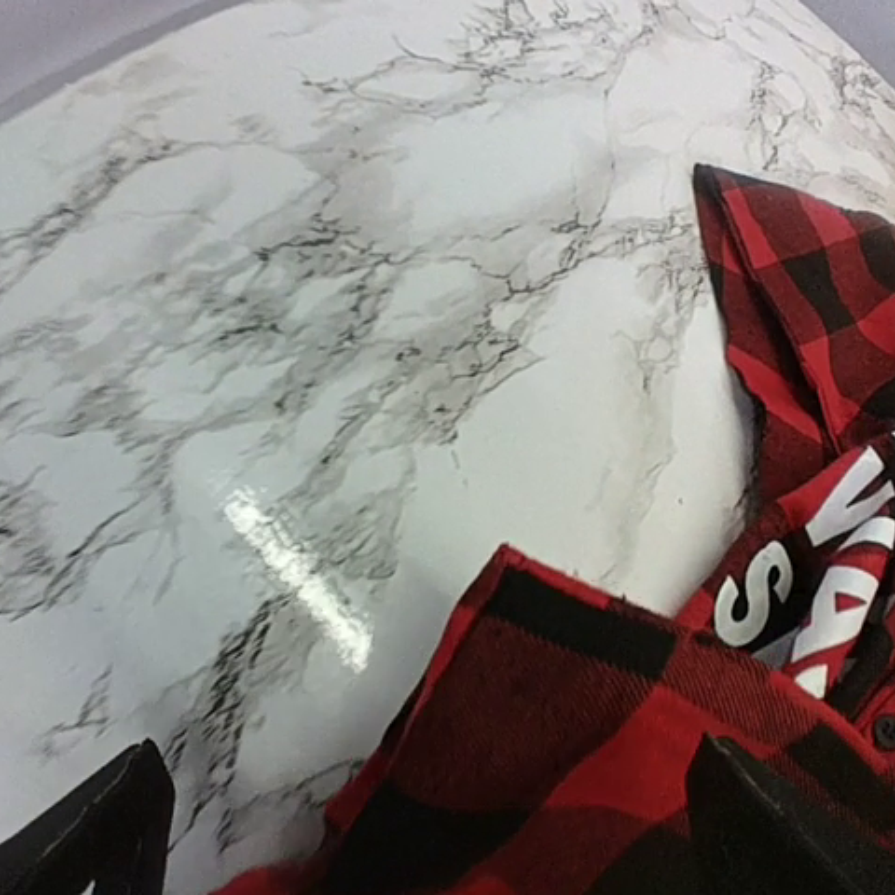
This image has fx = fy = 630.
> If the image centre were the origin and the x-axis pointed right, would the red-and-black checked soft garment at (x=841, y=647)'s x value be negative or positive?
Positive
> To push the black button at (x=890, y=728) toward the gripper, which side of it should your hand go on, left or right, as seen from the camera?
Right
